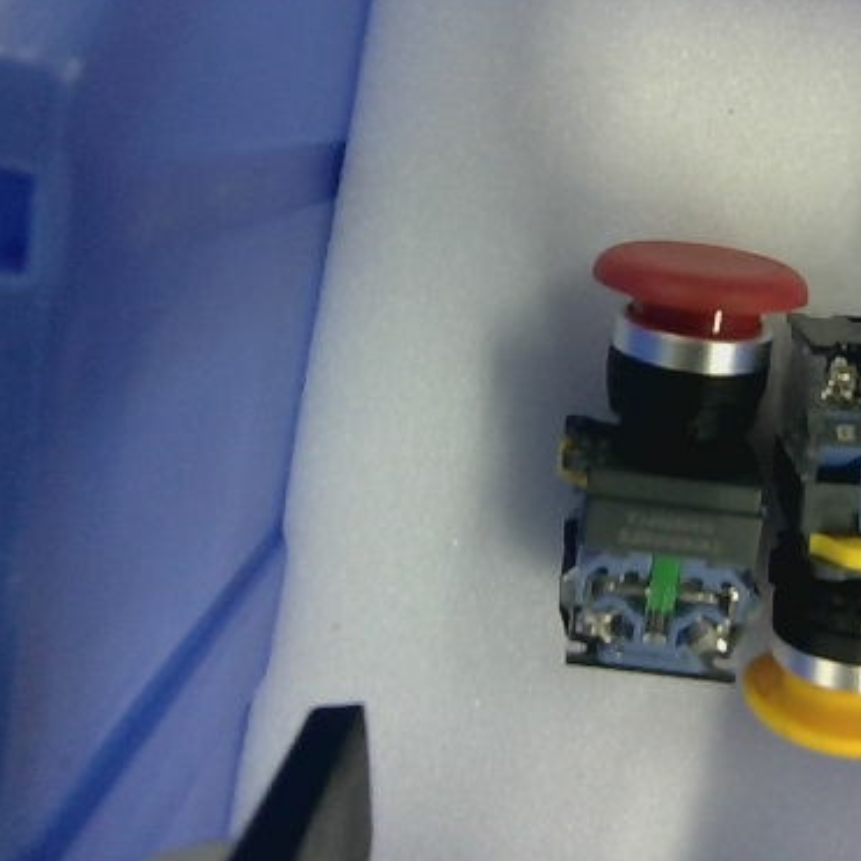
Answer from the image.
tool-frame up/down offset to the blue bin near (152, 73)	Up 91 millimetres.
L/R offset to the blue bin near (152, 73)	Left 60 millimetres.
